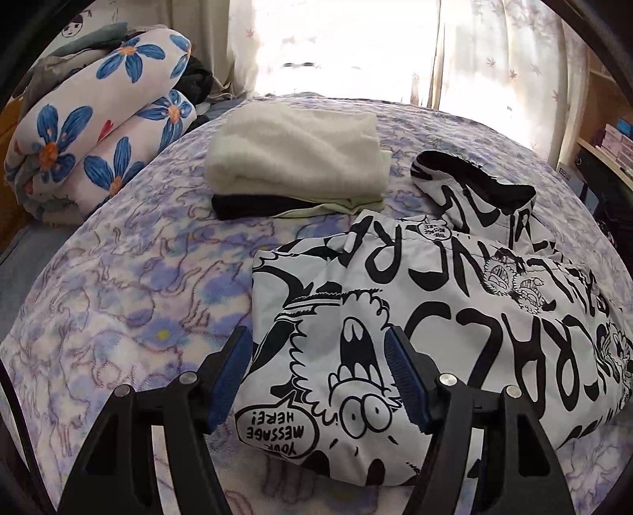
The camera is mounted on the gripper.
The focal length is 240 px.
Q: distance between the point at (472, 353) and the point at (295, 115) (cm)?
roughly 45.5 centimetres
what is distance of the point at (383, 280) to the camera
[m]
roughly 0.226 metres
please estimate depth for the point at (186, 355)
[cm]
roughly 18.5 centimetres
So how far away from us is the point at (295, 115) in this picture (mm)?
roughly 391 millimetres
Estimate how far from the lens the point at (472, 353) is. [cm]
roughly 16.4 centimetres
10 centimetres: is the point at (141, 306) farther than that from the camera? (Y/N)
Y
